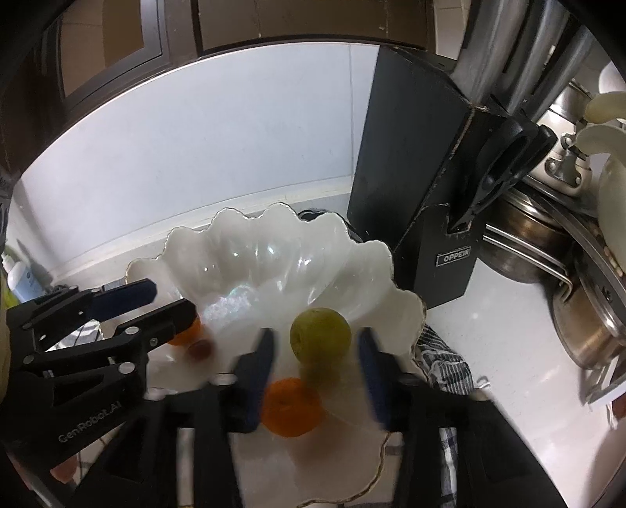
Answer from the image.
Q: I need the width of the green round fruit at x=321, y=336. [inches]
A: ~1.8 in
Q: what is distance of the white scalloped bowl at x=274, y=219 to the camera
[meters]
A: ~0.252 m
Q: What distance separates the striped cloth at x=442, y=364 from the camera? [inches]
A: ~7.3 in
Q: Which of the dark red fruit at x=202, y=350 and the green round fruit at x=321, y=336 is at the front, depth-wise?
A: the green round fruit
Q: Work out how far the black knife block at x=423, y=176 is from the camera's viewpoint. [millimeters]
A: ~135 mm
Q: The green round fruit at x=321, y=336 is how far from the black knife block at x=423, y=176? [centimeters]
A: ~13.0 cm
